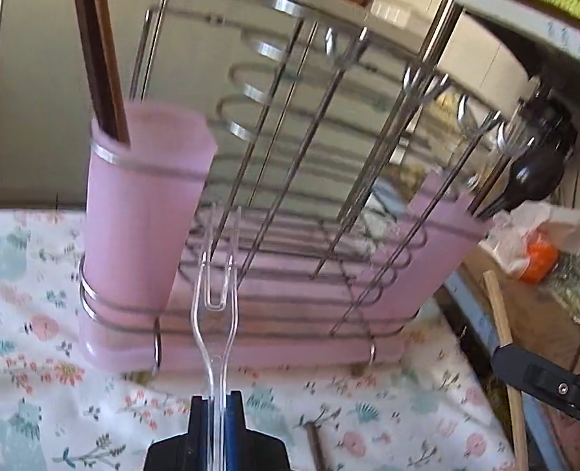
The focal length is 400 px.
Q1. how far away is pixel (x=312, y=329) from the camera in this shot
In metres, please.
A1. 0.305 m from the camera.

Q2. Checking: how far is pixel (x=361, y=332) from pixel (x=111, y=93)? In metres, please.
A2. approx 0.259 m

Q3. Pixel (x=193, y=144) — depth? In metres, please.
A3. Depth: 0.186 m.

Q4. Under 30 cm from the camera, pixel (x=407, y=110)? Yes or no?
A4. no

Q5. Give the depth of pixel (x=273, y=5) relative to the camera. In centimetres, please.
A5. It's about 92.8 cm away.

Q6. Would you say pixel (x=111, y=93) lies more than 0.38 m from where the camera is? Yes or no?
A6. no

